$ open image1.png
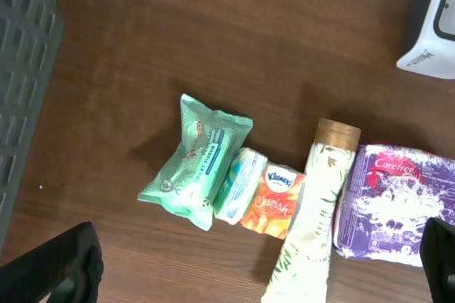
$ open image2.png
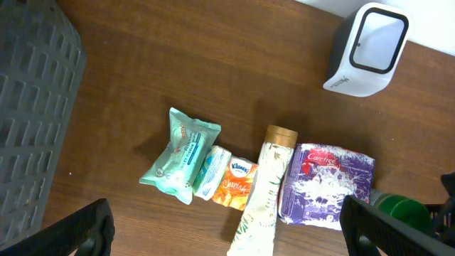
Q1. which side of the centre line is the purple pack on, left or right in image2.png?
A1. right

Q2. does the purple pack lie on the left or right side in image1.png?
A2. right

